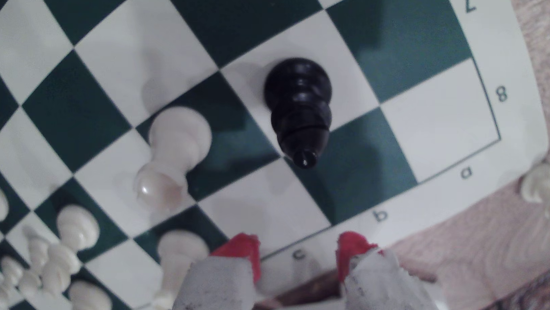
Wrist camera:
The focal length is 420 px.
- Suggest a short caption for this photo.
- Gripper above a chessboard
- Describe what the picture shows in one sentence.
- A gripper with red-tipped fingers reaches over a green and white chessboard holding one black piece and several white pieces.
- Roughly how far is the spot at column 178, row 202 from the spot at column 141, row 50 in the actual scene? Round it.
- 5 centimeters
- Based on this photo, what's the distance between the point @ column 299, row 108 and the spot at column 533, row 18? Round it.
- 9 centimeters
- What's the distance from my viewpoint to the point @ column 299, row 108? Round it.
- 11 centimeters
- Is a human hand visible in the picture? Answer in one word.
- No
